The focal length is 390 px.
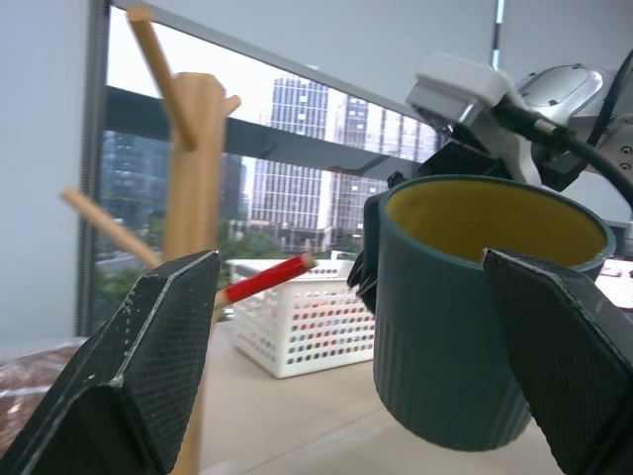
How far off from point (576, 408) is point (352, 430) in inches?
15.66

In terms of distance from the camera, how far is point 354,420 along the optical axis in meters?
0.440

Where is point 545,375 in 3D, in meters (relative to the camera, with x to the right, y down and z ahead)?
(0.042, 0.025, 0.071)

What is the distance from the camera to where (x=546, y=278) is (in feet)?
0.237

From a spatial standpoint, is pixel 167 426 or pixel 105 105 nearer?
pixel 167 426

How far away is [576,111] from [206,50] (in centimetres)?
89.7

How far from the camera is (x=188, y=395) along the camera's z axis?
0.076m

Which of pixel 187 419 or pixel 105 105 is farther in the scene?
pixel 105 105

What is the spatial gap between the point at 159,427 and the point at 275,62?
1.088 m

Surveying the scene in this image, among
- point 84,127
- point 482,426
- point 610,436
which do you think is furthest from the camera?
point 84,127

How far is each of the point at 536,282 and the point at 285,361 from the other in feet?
1.585

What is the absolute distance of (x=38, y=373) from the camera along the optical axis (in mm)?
310

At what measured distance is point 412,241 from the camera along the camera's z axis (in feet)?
0.404

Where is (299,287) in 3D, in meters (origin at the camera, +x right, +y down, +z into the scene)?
(-0.023, 0.064, 0.518)

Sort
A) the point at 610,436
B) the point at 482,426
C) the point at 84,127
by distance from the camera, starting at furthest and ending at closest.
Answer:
the point at 84,127
the point at 482,426
the point at 610,436

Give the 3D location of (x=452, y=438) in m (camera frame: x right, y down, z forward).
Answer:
(0.050, 0.073, 0.142)

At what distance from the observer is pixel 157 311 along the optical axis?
6.4cm

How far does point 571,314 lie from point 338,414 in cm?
43.0

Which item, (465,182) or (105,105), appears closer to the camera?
(465,182)

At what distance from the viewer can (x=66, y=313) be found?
0.691m

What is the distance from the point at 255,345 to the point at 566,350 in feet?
1.809

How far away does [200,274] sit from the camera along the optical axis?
0.279ft

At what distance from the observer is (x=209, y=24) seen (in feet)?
2.970
